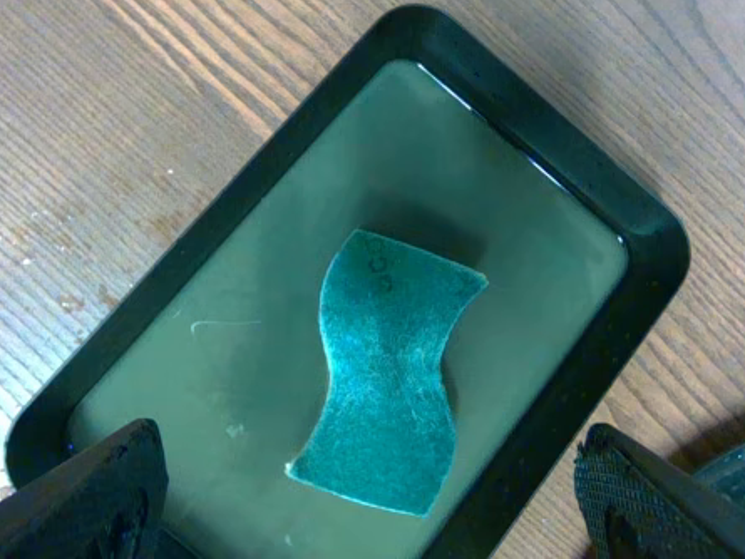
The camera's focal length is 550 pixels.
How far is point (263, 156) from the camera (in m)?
0.25
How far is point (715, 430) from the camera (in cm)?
29.4
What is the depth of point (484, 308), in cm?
28.0
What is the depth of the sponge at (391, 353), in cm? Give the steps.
Real size ≈ 11.5 cm
Edges: (361, 505), (412, 247)
Size in the image = √((412 − 361)² + (505 − 247)²) = 263 px
Distance = focal length × real size / size in the image = 550 × 11.5 / 263 = 24.0 cm
